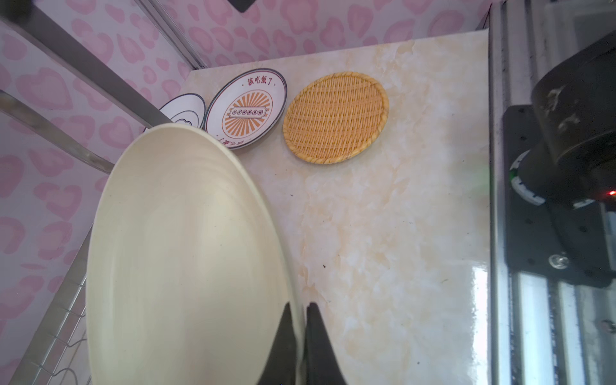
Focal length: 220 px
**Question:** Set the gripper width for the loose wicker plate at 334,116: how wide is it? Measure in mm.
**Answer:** 178

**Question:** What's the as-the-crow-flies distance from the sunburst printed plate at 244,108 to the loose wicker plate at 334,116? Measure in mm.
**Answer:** 213

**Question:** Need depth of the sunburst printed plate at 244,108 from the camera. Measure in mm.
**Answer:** 478

